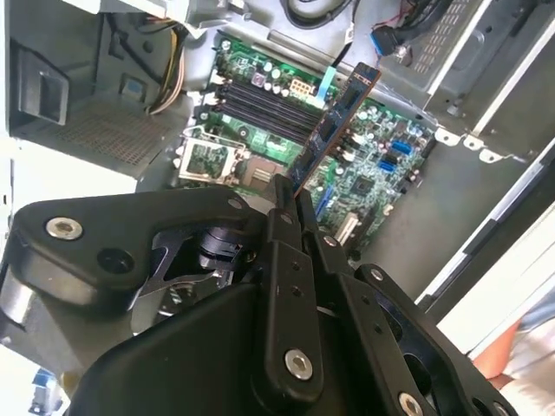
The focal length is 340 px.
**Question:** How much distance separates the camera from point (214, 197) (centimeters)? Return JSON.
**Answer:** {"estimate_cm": 10.8}

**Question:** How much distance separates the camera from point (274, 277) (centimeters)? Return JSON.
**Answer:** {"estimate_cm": 8.2}

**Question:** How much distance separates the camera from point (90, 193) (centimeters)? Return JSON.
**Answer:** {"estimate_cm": 24.0}

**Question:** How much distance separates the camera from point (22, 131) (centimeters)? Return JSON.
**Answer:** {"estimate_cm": 22.4}

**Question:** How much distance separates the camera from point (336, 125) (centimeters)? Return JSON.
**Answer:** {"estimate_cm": 14.0}

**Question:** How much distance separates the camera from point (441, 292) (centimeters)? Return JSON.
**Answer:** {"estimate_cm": 26.7}

